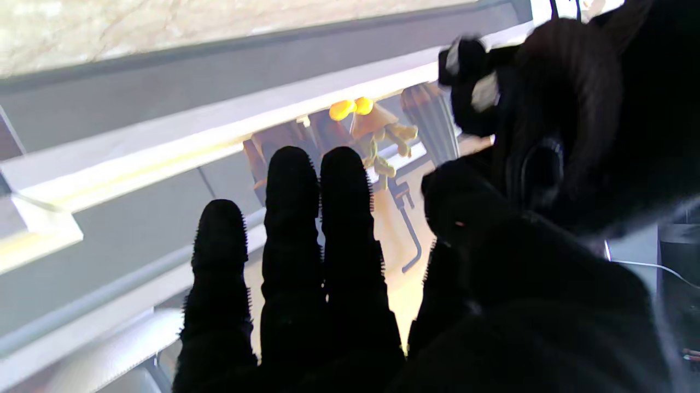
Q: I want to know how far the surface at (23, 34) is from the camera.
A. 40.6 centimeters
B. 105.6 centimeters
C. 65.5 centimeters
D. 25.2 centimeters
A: D
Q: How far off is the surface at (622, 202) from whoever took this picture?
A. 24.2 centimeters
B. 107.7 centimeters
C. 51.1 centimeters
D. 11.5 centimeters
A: D
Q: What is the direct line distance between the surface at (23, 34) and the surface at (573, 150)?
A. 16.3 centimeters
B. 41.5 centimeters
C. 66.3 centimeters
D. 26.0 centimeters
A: B
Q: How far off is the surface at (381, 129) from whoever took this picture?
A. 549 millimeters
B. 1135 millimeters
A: A
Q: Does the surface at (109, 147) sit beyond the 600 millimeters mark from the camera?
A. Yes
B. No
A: B
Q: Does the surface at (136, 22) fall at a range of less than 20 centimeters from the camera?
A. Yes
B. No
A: B
